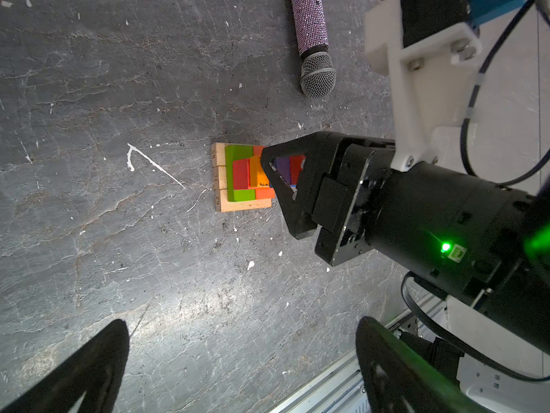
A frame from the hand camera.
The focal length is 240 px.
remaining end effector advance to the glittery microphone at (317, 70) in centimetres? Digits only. 29.7
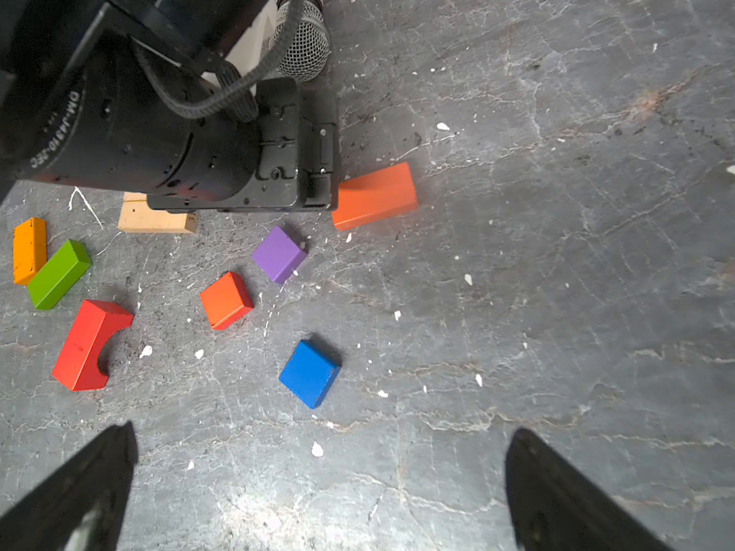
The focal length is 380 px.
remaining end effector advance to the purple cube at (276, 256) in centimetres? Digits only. 17.9
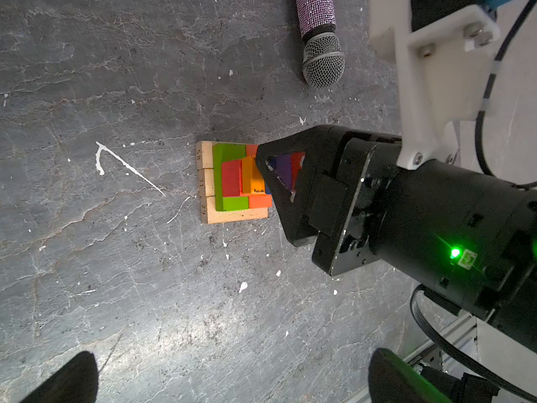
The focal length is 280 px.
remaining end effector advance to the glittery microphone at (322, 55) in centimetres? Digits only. 29.8
